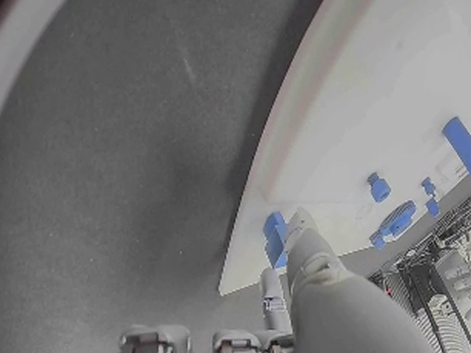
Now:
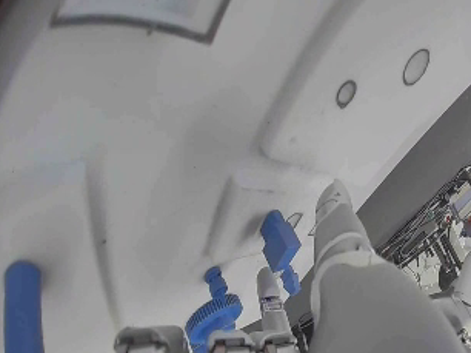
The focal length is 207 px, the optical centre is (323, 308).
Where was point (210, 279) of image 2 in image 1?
[426, 182]
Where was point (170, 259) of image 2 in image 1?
[431, 159]
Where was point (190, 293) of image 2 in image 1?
[412, 187]
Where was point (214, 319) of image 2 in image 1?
[407, 213]
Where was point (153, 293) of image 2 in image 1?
[412, 175]
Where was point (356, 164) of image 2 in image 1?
out of view
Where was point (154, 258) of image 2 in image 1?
[431, 155]
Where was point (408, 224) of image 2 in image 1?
out of view
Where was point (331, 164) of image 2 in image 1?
out of view
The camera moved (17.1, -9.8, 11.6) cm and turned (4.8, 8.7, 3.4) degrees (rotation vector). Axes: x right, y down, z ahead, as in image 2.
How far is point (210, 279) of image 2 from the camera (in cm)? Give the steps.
Same point in image 1: (426, 182)
Lens distortion: too large to triangulate
Depth ≈ 13.9 cm
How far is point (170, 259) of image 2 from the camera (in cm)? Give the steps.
Same point in image 1: (431, 159)
Lens distortion: too large to triangulate
Depth ≈ 10.1 cm
